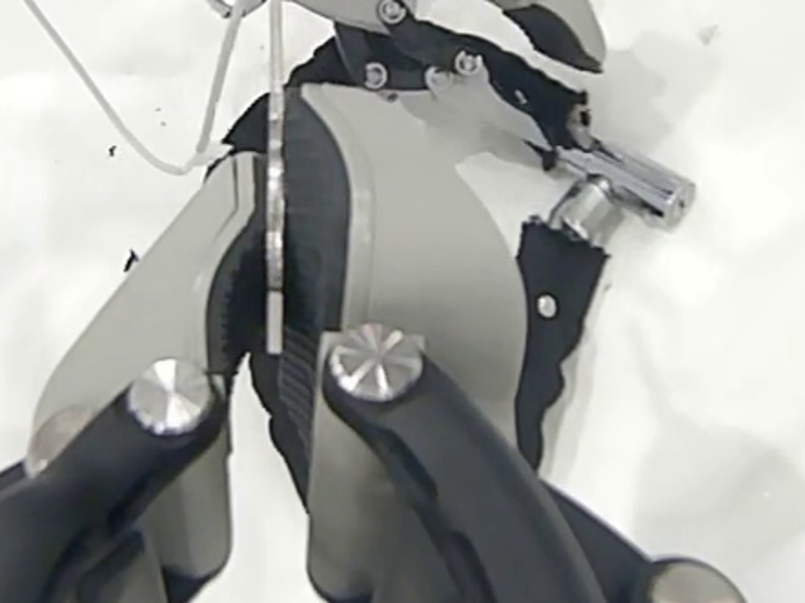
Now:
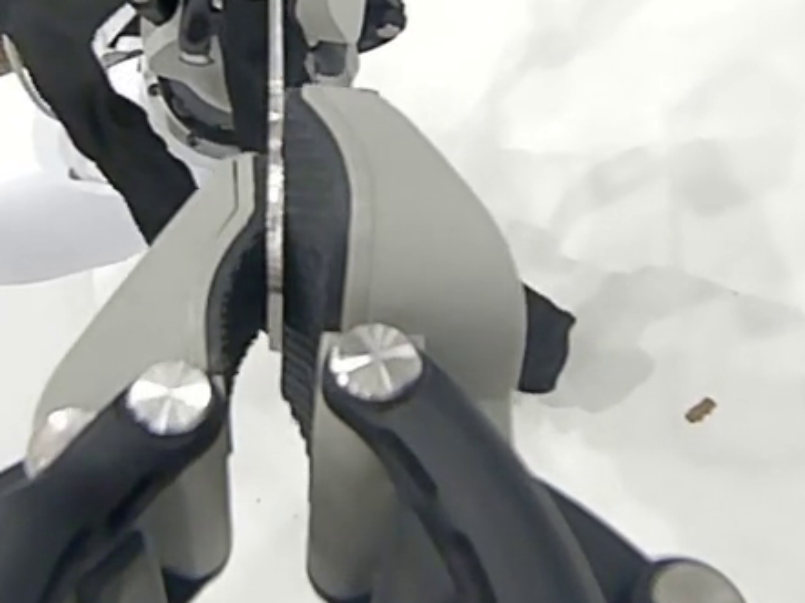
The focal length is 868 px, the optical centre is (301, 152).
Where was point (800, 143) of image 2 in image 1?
out of view
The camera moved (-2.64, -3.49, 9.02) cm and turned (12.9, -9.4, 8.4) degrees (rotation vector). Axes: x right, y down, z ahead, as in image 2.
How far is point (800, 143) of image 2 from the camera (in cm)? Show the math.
Same point in image 1: out of view, so can't triangulate
Depth ≈ 30.3 cm
